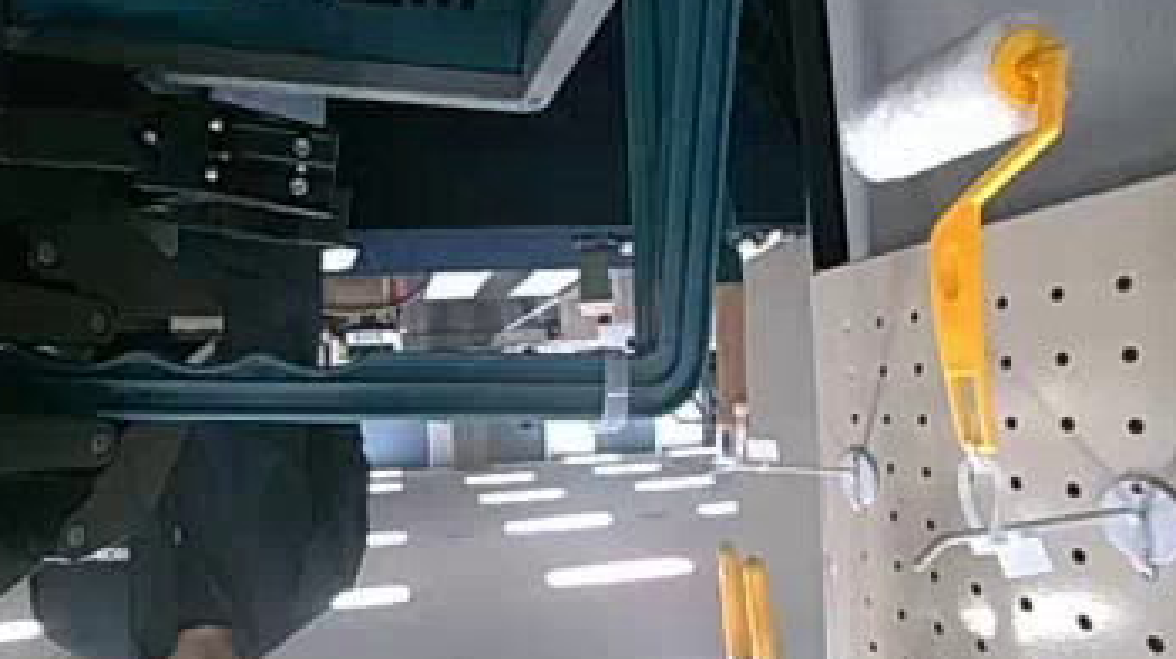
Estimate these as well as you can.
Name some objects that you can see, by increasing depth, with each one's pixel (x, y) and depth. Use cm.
- yellow paint roller: [1006, 79], 24.5 cm
- metal pegboard hook: [858, 479], 45.5 cm

